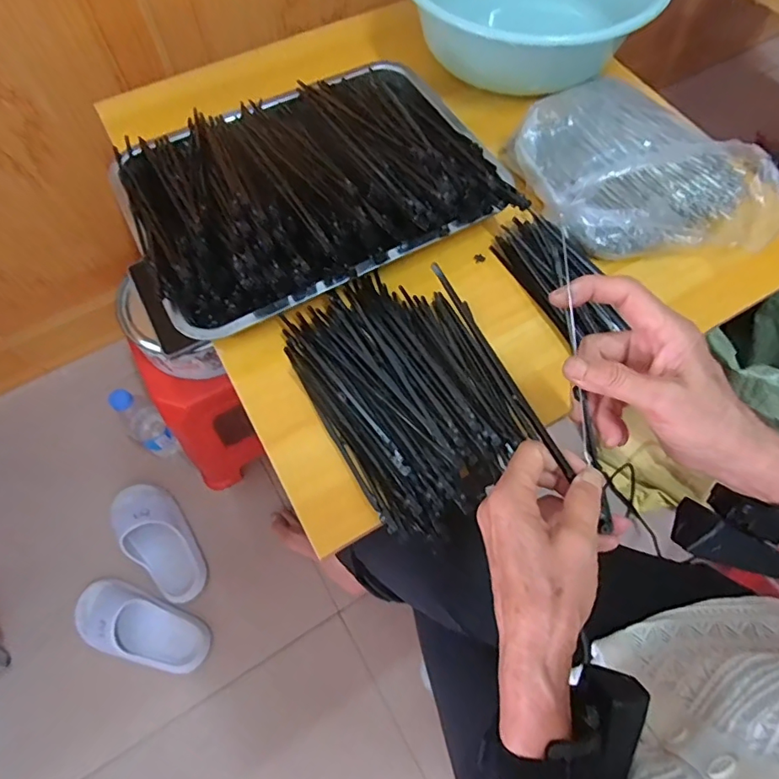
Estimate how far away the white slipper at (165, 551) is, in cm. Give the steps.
Opposite edges: (129, 486), (190, 601)
Physical span across the view ≈ 22.7 cm
Apparent span = √((190 - 129)² + (601 - 486)²) = 130 px
Focal length ≈ 500 px
Distance = focal length × physical span / apparent span = 500 × 22.7 / 130 = 87.3 cm
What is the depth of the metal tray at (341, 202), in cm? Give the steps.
Opposite edges: (146, 265), (461, 122)
Physical span across the view ≈ 33.1 cm
Apparent span = √((461 - 146)² + (265 - 122)²) = 346 px
Distance = focal length × physical span / apparent span = 500 × 33.1 / 346 = 47.8 cm
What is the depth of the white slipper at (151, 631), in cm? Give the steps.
Opposite edges: (77, 600), (204, 661)
Physical span across the view ≈ 22.5 cm
Apparent span = √((204 - 77)² + (661 - 600)²) = 141 px
Distance = focal length × physical span / apparent span = 500 × 22.5 / 141 = 79.8 cm
